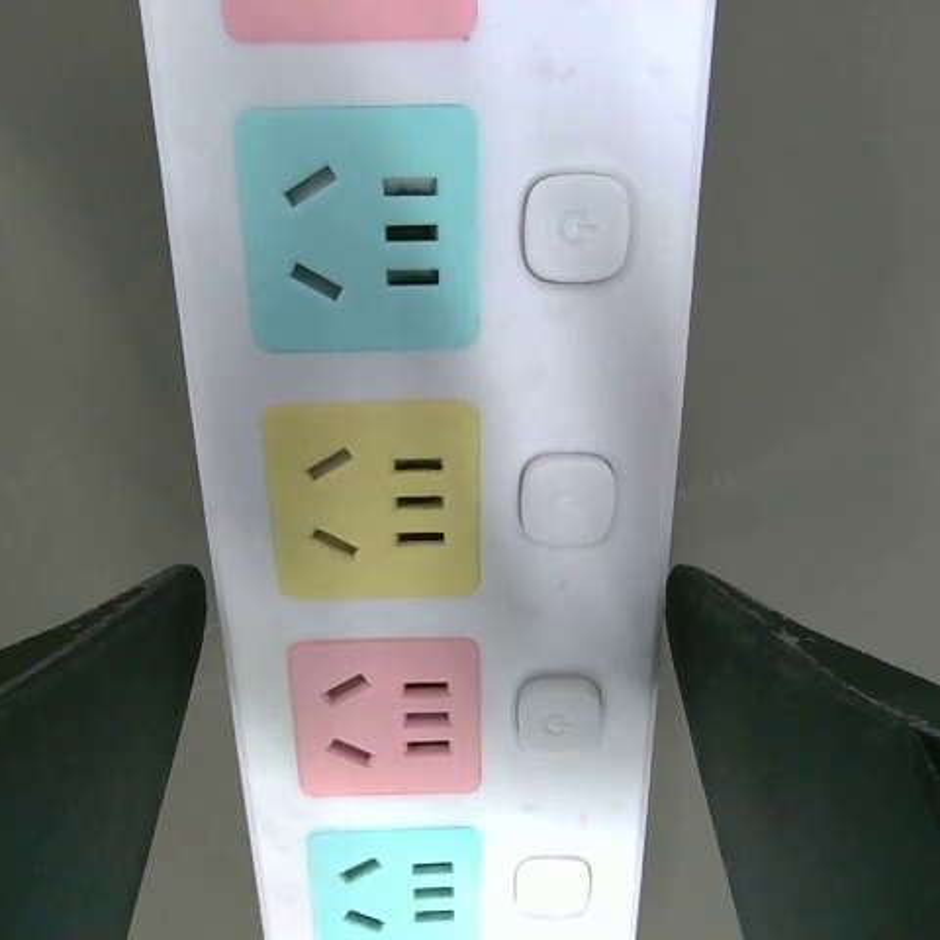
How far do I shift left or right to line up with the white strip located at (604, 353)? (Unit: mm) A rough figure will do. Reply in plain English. 26 mm to the right to line up with the white strip.
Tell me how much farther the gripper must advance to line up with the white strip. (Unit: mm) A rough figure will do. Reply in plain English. About 5 mm along the axis.
